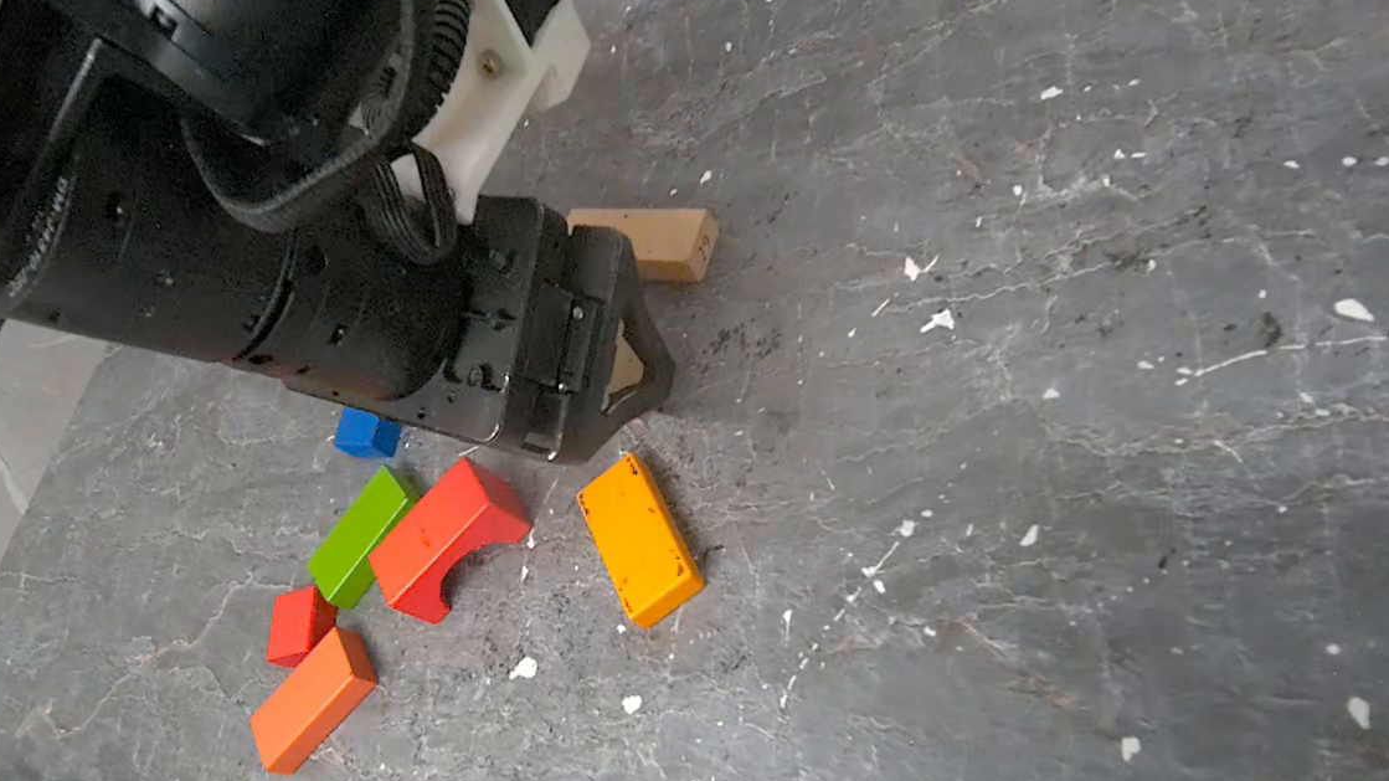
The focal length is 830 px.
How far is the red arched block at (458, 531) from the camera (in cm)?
33.1
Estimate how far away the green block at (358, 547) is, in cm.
37.8
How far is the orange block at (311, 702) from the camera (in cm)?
35.7
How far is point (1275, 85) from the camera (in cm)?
26.3
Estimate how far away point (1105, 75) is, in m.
0.293
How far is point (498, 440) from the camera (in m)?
0.240
